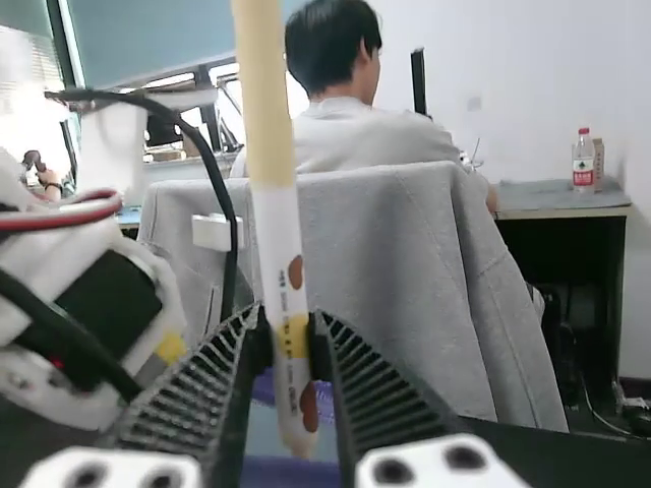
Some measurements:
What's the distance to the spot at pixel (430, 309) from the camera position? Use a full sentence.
The range from the camera to the spot at pixel (430, 309) is 533 millimeters.
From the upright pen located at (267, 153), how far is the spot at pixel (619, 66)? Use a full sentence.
The straight-line distance between the upright pen located at (267, 153) and the spot at pixel (619, 66) is 1767 millimeters.
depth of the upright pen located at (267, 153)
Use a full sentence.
The upright pen located at (267, 153) sits 111 millimeters from the camera.
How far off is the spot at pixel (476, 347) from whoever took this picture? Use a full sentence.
Looking through the camera, the spot at pixel (476, 347) is about 521 millimeters away.
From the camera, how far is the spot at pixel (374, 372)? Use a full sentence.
The estimated depth of the spot at pixel (374, 372) from the camera is 104 millimeters.
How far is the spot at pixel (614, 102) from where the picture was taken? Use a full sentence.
Relative to the camera, the spot at pixel (614, 102) sits at a depth of 1527 millimeters.
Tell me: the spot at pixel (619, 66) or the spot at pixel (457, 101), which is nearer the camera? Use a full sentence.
Of the spot at pixel (457, 101) and the spot at pixel (619, 66), the one nearer the lens is the spot at pixel (619, 66).
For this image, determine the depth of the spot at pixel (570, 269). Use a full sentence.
Along the camera's viewing axis, the spot at pixel (570, 269) is 1533 millimeters out.
